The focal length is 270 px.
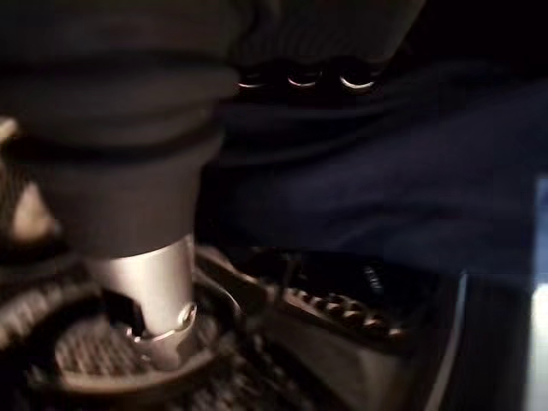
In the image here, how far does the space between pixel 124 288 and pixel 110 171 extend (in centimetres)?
3.7

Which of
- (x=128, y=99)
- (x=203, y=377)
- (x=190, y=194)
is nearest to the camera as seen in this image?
(x=128, y=99)

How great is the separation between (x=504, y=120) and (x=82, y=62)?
0.542 feet

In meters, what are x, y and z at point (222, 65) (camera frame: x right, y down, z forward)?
(-0.009, -0.035, 0.063)

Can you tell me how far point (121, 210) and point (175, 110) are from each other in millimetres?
28

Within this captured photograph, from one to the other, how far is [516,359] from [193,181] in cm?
19.7

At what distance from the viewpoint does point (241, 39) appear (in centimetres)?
6.7

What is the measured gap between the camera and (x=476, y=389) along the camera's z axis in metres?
0.149

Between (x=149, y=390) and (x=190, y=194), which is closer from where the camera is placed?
(x=190, y=194)

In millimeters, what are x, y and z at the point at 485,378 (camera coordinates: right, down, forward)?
(125, 89, 149)

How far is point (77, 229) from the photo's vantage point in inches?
2.78

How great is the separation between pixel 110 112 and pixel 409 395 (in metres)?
0.196

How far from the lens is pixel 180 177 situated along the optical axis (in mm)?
70

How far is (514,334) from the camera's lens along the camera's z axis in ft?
0.491

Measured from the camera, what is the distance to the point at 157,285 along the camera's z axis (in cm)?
8.1

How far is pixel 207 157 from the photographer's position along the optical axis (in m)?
0.072

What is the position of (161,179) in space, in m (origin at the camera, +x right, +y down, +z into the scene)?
(-0.024, -0.010, 0.066)

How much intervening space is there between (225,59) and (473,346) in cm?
19.2

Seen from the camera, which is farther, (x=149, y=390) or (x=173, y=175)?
(x=149, y=390)

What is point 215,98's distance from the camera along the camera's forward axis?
6.5cm

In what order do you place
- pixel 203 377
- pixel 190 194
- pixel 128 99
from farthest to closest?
pixel 203 377
pixel 190 194
pixel 128 99

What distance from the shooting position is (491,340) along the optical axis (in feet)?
0.499
